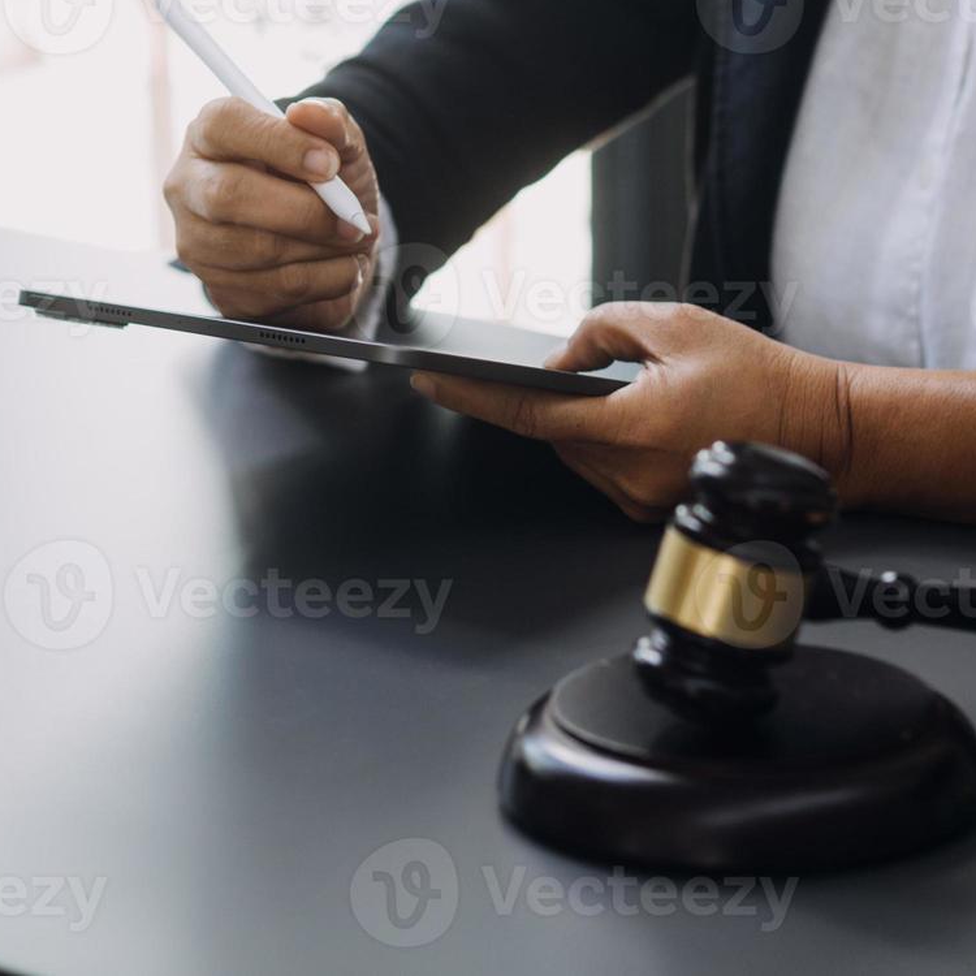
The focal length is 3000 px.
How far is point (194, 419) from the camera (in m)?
1.114
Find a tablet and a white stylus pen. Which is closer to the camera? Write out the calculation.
Tablet: at (402, 348), depth ≈ 97.3 cm
White stylus pen: at (255, 99), depth ≈ 115.5 cm
Comparison: 97.3 < 115.5
Answer: tablet
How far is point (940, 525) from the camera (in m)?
1.013
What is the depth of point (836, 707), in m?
0.822
